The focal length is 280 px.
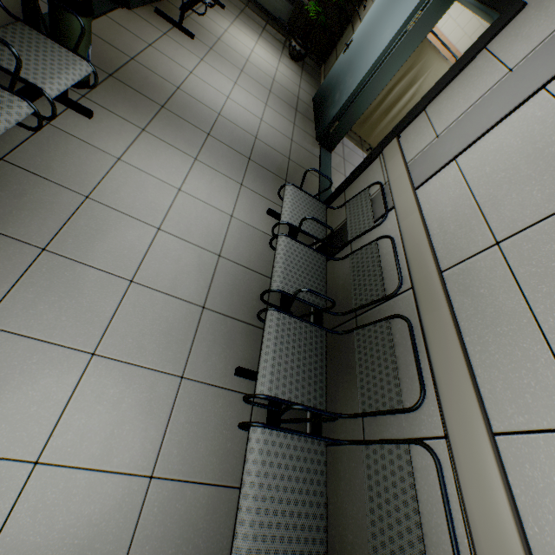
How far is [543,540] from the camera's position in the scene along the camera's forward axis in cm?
88

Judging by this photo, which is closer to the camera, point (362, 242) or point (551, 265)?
point (551, 265)

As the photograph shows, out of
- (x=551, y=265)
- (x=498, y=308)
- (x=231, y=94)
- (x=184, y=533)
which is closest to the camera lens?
(x=551, y=265)

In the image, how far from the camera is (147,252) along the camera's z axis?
6.51 ft

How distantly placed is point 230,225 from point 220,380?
4.43ft

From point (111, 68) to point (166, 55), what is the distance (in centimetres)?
94

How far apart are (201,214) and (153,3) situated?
364cm

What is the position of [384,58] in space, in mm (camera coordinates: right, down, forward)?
(1321, -2700, 3422)

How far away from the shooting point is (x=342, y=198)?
3002 millimetres

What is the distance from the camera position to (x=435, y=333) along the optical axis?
55.6 inches

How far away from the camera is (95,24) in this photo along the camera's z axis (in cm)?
293

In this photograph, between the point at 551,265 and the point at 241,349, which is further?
the point at 241,349

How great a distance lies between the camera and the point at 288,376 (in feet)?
5.10

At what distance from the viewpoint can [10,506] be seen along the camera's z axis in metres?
1.13

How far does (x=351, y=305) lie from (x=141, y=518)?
5.73 ft

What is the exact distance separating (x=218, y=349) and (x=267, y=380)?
22.0 inches

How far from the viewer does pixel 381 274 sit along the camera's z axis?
1.88 meters

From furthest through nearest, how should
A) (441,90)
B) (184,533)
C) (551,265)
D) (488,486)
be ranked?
(441,90) > (184,533) > (551,265) > (488,486)

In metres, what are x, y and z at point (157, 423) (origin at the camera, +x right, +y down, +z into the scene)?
(-0.66, 0.80, 1.53)

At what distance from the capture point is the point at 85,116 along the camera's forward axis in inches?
89.5

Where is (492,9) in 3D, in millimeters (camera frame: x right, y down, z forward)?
(1582, -1971, 2045)

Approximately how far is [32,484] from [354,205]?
2.67 metres

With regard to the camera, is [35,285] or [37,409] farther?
[35,285]
